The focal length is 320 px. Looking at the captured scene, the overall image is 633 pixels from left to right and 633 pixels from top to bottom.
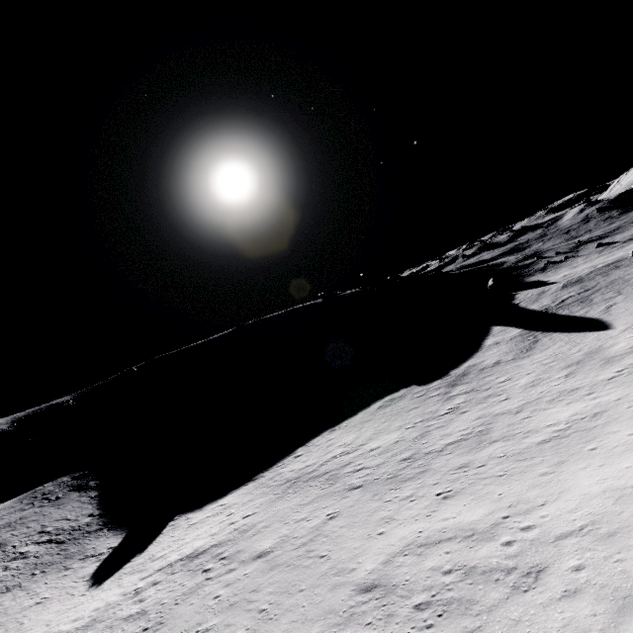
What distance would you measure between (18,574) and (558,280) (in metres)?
78.2

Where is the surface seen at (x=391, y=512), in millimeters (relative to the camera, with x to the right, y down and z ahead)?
(3744, 9843, 15867)

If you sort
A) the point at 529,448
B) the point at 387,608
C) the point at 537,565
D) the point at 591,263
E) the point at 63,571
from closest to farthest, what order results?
the point at 537,565 → the point at 387,608 → the point at 529,448 → the point at 63,571 → the point at 591,263

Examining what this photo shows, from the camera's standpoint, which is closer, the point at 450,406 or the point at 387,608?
the point at 387,608

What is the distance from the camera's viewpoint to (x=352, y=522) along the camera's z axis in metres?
16.5

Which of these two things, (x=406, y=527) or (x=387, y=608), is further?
(x=406, y=527)

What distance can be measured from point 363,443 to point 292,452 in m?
11.2

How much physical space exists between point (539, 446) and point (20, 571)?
44882mm

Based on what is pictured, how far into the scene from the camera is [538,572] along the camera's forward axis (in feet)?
30.8

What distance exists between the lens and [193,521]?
96.9 feet

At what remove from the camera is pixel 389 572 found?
12.0 m

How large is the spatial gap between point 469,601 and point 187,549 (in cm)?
2203

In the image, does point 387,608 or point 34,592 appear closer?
point 387,608

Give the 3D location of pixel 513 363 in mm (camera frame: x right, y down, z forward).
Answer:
(19969, 4755, 32031)

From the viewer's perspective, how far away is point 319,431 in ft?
124

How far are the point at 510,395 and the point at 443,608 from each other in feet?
62.6

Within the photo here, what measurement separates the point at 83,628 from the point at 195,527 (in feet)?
32.5

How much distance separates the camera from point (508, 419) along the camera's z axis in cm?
2064

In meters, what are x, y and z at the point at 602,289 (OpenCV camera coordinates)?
(35.08, -3.33, 38.78)

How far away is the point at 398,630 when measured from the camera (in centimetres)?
955

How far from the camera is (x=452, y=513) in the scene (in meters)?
13.8

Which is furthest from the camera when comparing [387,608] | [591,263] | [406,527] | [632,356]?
[591,263]

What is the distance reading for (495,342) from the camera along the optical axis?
136ft
